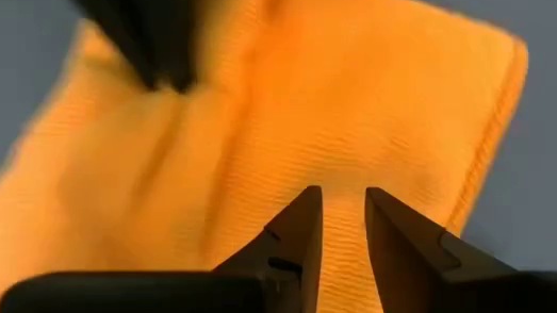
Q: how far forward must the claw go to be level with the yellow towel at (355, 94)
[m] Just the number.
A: 0.044
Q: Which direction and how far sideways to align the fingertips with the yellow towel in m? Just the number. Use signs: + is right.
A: +0.009
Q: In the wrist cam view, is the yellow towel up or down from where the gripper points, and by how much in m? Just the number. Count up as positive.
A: +0.025
